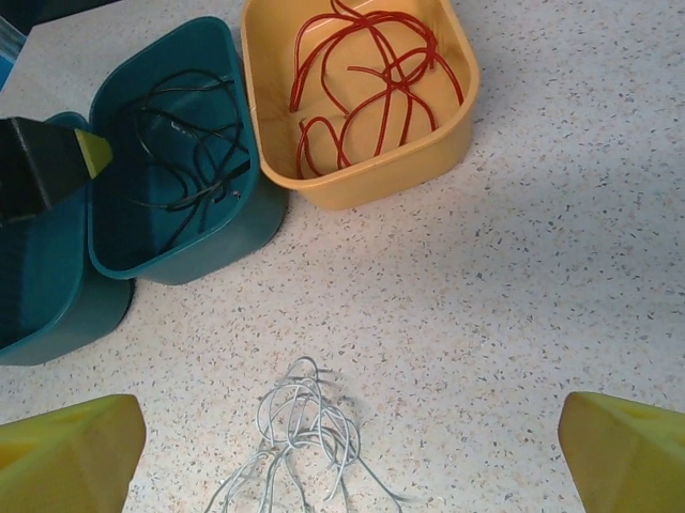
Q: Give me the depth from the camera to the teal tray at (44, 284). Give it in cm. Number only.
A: 43.5
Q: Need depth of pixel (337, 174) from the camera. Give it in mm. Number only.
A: 275
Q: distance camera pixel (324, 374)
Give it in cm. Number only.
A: 29.9
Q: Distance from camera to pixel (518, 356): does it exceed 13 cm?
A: Yes.
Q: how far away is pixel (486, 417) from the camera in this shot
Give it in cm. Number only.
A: 25.4
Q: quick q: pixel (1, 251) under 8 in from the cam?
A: No.
